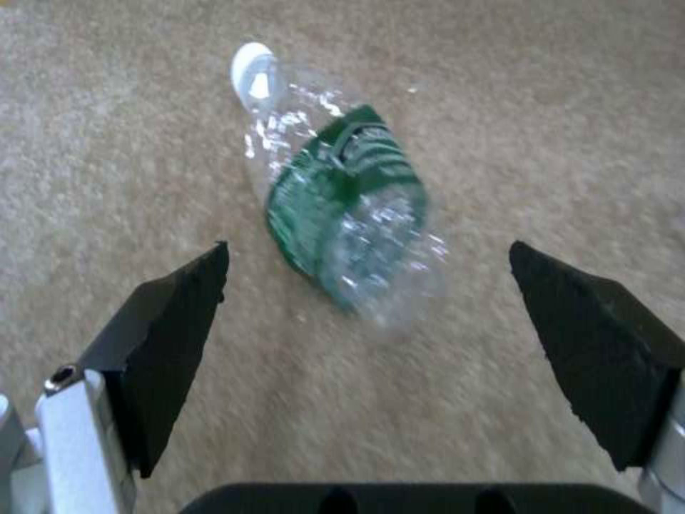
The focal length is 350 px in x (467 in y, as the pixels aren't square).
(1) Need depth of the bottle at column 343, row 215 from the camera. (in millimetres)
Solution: around 168 mm
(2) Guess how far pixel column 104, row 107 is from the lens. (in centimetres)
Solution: around 23.7 cm
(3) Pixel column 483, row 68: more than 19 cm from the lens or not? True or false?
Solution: true
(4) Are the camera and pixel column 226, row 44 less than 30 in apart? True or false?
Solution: true
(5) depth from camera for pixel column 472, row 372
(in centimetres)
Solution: around 17.0 cm
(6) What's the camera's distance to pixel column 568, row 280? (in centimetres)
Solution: around 9.4 cm
